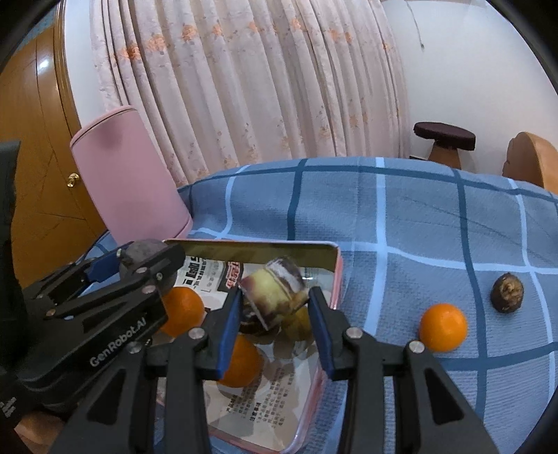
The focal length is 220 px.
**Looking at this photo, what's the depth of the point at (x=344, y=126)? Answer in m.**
1.270

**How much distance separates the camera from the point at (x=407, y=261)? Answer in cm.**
17.3

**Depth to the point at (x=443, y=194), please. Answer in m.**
0.181

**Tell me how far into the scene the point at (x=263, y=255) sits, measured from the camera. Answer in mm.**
201

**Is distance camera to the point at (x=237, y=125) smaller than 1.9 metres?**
Yes

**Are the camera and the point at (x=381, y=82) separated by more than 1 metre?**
Yes

